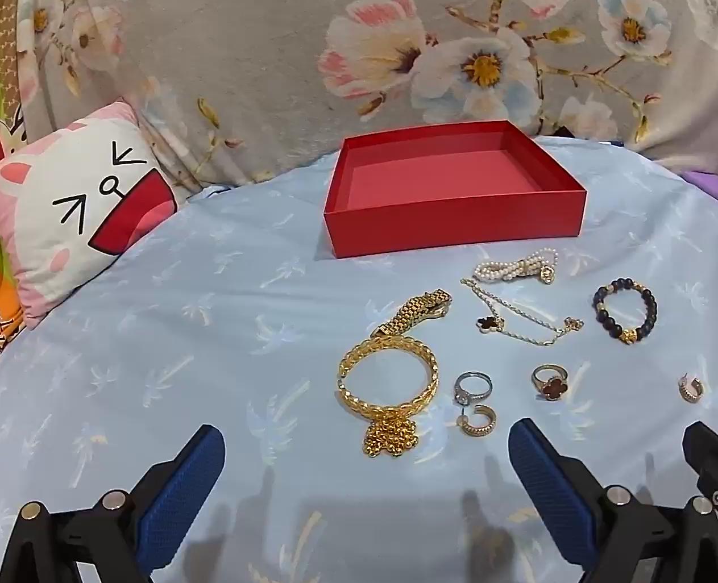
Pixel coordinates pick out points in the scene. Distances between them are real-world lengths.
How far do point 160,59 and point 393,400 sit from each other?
0.676m

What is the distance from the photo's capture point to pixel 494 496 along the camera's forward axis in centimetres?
12.1

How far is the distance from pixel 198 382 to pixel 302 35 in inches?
20.72

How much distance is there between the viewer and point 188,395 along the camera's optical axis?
0.673ft

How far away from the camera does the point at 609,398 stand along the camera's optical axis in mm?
146

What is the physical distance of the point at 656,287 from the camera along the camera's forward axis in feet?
0.681

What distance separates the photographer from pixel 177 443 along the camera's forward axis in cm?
17.3

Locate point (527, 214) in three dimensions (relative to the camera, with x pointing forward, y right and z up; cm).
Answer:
(28.0, 14.9, 7.1)

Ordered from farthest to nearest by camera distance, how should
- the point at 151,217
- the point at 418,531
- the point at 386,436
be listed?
1. the point at 151,217
2. the point at 386,436
3. the point at 418,531

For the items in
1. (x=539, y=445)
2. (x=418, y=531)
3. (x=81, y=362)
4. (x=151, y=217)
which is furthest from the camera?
(x=151, y=217)

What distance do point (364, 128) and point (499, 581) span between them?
24.50 inches

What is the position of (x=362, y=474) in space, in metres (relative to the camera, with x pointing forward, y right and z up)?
(0.145, 0.001, -0.083)

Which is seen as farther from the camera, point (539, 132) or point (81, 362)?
point (539, 132)

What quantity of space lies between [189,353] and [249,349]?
5.4 centimetres

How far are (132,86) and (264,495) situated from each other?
75.2cm

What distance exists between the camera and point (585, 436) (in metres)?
0.133

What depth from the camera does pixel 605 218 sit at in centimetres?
31.2

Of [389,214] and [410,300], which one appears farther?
[389,214]

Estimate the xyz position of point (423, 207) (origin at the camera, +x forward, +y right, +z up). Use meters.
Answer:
(0.285, 0.053, 0.071)

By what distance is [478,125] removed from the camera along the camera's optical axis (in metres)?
0.443

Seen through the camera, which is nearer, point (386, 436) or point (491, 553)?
point (491, 553)

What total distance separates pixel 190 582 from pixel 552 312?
0.864 feet

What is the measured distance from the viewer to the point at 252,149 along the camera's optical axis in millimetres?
593
